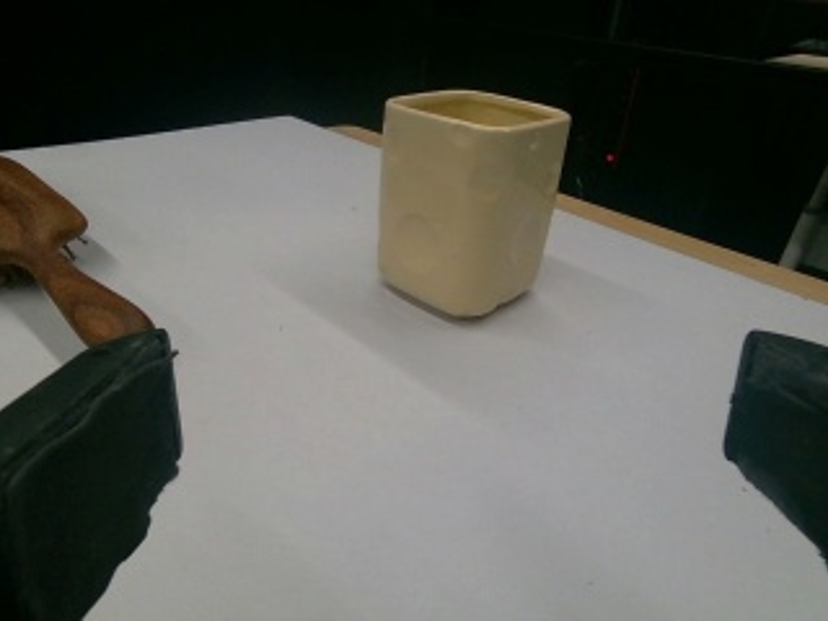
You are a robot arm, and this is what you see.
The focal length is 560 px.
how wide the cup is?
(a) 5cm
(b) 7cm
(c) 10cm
c

